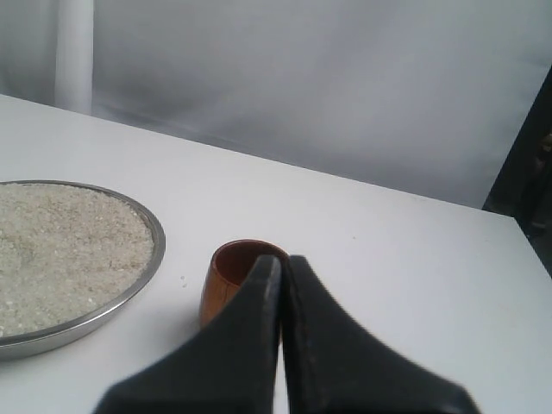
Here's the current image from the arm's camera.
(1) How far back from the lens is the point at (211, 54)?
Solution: I'd estimate 79.3 centimeters.
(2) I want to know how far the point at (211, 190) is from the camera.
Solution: The depth is 59.6 centimeters.
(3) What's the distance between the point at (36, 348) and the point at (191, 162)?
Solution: About 39.8 centimeters apart.
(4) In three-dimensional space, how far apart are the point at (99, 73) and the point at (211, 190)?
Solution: It comes to 44.4 centimeters.
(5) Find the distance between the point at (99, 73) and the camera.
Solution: 86.4 centimeters, roughly.
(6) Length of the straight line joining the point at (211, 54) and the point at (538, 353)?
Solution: Approximately 67.1 centimeters.
